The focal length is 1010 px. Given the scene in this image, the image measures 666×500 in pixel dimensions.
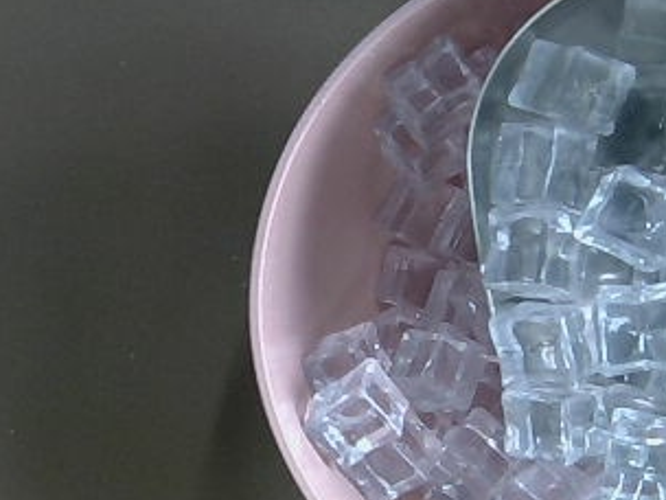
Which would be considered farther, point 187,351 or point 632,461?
point 187,351

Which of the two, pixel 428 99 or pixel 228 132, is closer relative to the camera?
pixel 428 99

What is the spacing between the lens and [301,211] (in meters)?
0.301

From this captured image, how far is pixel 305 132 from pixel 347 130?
0.096ft

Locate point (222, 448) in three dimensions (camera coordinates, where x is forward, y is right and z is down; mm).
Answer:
(370, -41, 74)

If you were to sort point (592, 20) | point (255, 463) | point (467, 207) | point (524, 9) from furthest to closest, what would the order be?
1. point (255, 463)
2. point (467, 207)
3. point (524, 9)
4. point (592, 20)

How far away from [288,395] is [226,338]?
0.084 metres

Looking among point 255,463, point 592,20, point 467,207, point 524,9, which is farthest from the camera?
point 255,463

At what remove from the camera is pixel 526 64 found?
28.7cm

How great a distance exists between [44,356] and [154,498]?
6.7cm

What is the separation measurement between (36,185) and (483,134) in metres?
0.175

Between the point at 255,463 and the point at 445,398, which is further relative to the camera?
the point at 255,463

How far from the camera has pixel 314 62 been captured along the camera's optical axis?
1.250 feet

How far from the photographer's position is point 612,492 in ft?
0.948

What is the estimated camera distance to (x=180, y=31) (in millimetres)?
381

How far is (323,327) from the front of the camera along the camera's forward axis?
1.104ft

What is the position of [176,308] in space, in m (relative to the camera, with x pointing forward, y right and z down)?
(0.373, -0.058, 0.021)

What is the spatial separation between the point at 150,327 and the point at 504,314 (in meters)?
0.142

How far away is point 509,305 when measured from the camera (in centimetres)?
29.3

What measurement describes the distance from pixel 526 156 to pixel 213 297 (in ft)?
0.443

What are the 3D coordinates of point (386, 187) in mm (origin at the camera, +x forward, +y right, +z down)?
(345, 18, -21)

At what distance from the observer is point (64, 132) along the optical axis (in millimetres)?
377

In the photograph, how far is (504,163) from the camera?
0.958ft
